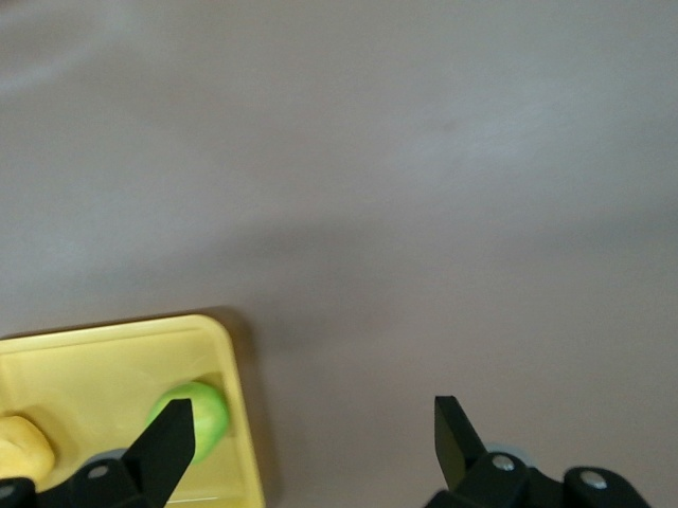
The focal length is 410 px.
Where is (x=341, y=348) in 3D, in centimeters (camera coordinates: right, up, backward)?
(0.0, -10.3, -45.6)

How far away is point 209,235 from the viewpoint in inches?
17.40

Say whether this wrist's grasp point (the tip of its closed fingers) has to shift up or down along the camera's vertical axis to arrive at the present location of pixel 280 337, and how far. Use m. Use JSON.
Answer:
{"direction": "down", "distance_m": 0.031}

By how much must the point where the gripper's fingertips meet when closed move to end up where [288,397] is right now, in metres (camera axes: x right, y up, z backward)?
(-0.050, -0.103, -0.305)

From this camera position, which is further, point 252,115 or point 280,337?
point 280,337

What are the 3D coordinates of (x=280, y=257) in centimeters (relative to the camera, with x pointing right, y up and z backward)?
(-6.6, -0.2, -44.2)

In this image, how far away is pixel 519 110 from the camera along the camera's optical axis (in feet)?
1.325

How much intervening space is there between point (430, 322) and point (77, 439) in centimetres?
43.8

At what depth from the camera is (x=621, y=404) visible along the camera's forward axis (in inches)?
17.68

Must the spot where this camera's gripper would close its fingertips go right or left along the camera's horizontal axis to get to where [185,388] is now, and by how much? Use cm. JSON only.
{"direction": "left", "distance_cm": 15.3}

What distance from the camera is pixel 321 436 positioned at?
1.561 ft

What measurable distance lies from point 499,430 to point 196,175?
1.438ft

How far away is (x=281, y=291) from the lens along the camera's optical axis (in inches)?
17.63

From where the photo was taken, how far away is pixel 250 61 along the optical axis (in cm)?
41.0

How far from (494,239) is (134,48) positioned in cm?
41.9

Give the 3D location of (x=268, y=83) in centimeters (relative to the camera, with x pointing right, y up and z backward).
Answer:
(-7.4, 17.5, -41.3)

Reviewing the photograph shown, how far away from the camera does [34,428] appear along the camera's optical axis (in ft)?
1.543

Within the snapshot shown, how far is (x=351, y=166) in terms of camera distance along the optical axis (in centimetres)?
42.2

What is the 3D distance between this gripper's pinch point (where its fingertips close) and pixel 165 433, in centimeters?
5.8

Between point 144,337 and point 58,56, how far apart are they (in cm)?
30.9

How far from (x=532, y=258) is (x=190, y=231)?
1.198ft

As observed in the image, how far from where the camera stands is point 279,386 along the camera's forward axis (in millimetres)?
467

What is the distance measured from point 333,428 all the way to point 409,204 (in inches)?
10.59

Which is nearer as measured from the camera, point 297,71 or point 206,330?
point 297,71
